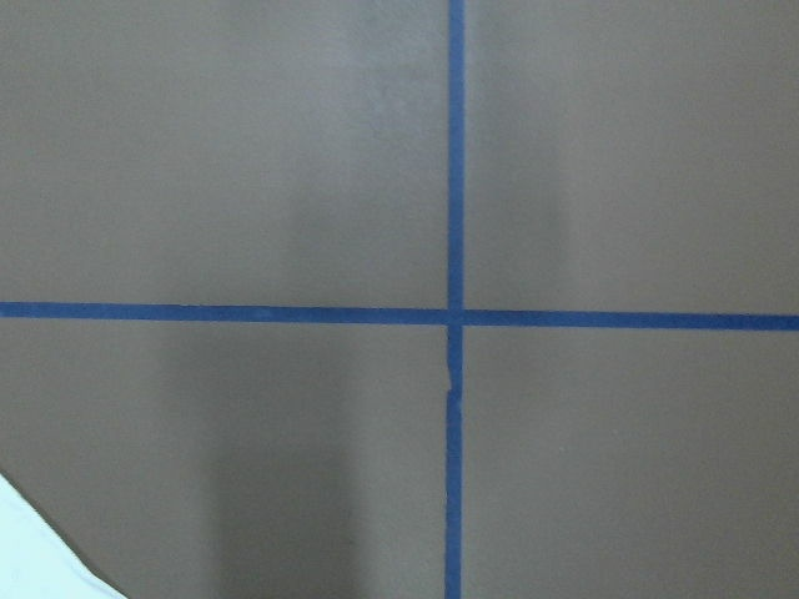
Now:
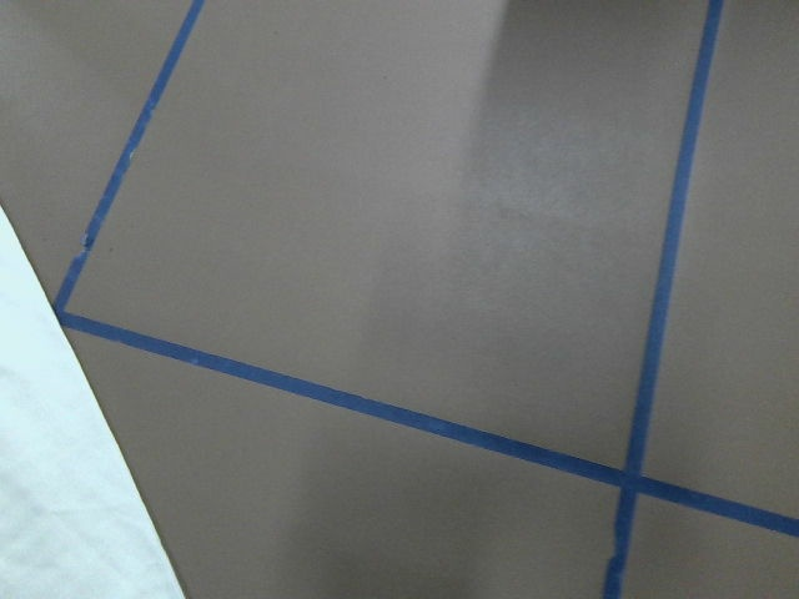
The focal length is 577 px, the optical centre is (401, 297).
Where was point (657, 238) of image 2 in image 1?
[442, 67]
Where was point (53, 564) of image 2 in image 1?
out of view
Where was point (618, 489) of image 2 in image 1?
[444, 328]
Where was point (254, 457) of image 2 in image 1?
[89, 391]
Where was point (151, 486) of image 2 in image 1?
out of view
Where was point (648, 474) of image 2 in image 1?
[470, 307]
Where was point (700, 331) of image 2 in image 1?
[499, 154]
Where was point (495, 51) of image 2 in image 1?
out of view
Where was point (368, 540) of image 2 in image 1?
[223, 437]
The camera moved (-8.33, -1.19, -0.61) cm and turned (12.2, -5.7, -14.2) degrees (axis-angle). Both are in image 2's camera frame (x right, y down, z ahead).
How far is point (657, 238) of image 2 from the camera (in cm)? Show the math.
In image 1: (442, 67)
Lens distortion: small
With the camera's turn undone = (442, 67) rotated by (-12.2, 5.7, 14.2) degrees = (534, 219)
Disparity in x = 534 − 657 = -123 px
Pixels from centre = 534 − 401 = 133 px
Depth = (focal length × move right − pixels from centre × move ahead) ÷ disparity = (577 × (-8.33) − 133 × (-0.61)) ÷ (-123) = (-4806.41 − (-81.13)) ÷ (-123) = -4725.28 ÷ (-123) = 38.4 cm
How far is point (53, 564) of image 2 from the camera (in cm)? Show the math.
In image 1: out of view, so can't triangulate
Depth ≈ 35.9 cm
